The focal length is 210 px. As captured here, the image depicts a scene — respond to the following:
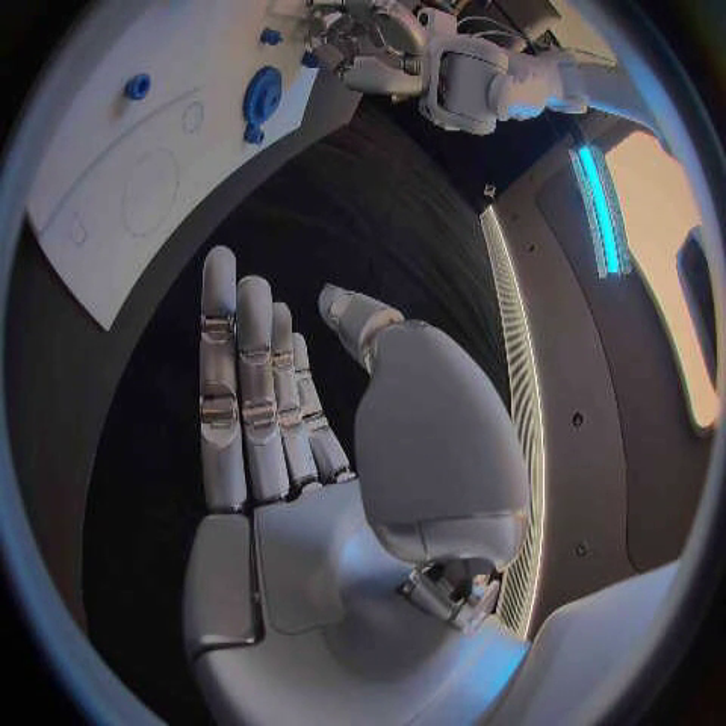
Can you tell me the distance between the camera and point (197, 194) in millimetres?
157
